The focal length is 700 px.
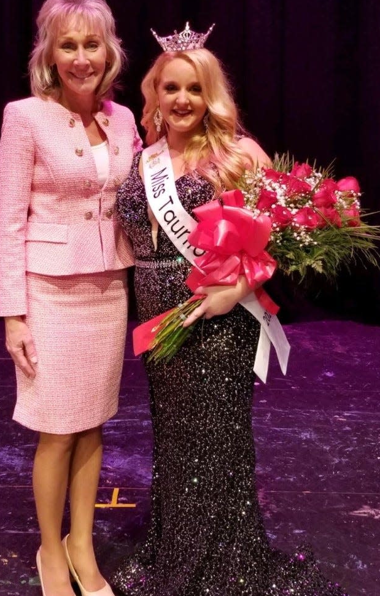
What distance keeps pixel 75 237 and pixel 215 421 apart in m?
0.55

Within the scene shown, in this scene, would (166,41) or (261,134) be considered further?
(261,134)

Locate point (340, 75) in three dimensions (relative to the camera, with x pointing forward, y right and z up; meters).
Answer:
(4.13, 0.89, 1.32)

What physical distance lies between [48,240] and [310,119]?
2.79 m

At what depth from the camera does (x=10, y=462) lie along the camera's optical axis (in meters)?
2.50

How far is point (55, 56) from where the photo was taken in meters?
1.66

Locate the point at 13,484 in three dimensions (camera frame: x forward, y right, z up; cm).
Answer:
(235, -59, -62)

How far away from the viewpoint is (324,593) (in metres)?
1.78

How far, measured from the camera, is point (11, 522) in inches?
84.7

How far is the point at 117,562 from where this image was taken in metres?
1.99

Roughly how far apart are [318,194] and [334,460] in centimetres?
132

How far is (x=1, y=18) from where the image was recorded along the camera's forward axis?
3.92m

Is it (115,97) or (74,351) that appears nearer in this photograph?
(74,351)

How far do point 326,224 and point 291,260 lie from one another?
0.11 m

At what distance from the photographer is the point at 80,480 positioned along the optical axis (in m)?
1.87

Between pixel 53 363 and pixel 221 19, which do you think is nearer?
pixel 53 363

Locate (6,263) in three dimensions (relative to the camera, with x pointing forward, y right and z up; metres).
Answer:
(1.66, -0.44, 0.08)

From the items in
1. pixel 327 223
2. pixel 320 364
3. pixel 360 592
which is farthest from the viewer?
pixel 320 364

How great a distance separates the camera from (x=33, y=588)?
187 cm

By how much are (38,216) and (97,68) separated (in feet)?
1.27

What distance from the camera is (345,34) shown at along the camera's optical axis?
4.07 metres

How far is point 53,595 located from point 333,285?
9.55ft

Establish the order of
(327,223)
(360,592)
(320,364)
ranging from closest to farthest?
(327,223)
(360,592)
(320,364)
